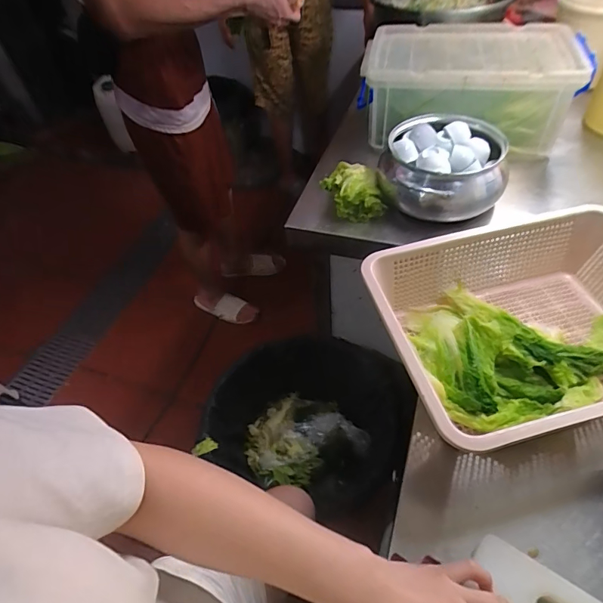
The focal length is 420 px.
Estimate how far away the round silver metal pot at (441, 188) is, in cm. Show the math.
Edge pixels: (377, 168), (508, 169)
True size ≈ 22.1 cm
Size in pixels = √((508 - 377)² + (169 - 168)²) = 131 px
Depth = focal length · true size / size in pixels = 420 · 22.1 / 131 = 70.9 cm
